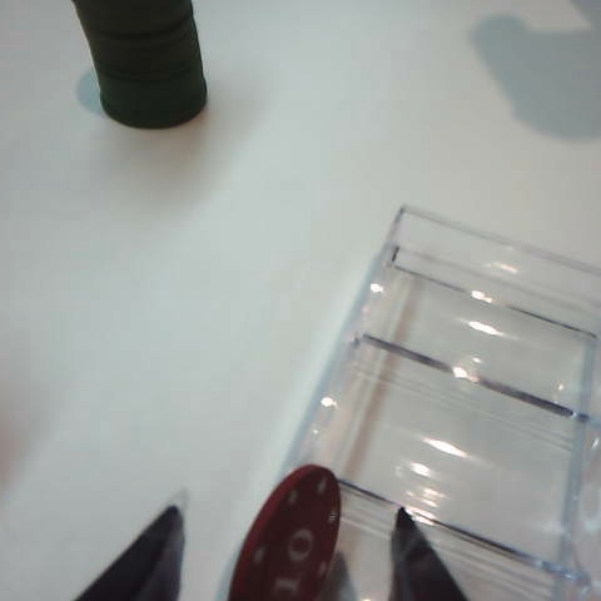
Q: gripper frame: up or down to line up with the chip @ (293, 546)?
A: down
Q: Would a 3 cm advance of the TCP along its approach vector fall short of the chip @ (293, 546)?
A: no
